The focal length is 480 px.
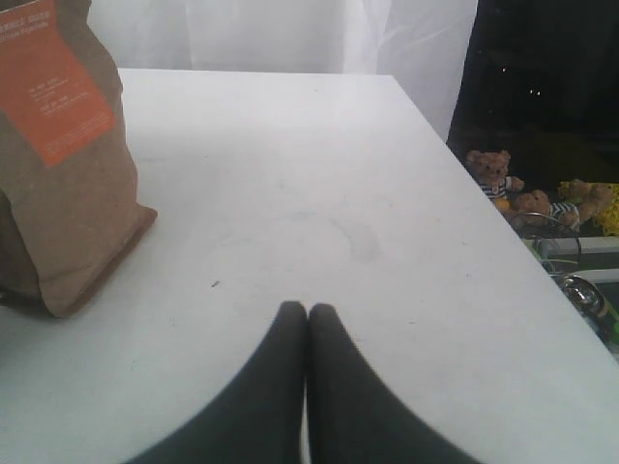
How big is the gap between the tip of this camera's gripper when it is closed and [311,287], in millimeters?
221

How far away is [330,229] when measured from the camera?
1.301ft

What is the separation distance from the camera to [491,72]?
3.853 feet

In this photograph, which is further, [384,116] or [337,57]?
[337,57]

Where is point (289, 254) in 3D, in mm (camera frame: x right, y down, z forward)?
(-14, 34, 368)

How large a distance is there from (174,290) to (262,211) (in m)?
0.11

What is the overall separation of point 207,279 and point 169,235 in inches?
2.46

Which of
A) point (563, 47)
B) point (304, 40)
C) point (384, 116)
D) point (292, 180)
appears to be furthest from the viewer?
point (563, 47)

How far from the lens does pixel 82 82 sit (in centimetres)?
29.8

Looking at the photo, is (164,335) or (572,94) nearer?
(164,335)

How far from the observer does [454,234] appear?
39.7cm

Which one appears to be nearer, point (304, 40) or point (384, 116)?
point (384, 116)

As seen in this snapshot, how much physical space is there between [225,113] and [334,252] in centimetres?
28.2

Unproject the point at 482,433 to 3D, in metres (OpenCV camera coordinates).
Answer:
(0.092, 0.118, 0.256)

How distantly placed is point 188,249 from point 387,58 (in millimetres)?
556

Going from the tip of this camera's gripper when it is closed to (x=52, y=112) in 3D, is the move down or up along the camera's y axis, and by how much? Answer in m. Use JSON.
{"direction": "up", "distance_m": 0.089}

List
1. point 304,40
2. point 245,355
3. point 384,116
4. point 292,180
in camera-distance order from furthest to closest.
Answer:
point 304,40 → point 384,116 → point 292,180 → point 245,355

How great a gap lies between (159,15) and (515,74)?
0.86 meters

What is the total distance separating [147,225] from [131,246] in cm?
2.4

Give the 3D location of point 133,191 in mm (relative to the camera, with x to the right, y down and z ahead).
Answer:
(-130, -14, 358)

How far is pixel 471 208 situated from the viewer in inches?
16.92

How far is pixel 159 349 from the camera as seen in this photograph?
29.3cm

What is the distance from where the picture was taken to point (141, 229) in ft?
1.25

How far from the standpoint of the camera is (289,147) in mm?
515

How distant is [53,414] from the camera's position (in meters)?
0.26

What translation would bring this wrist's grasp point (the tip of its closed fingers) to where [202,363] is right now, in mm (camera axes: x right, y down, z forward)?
(-62, 59, 165)

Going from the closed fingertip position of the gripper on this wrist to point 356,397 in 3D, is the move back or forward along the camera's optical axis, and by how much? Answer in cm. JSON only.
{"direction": "back", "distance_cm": 4.4}
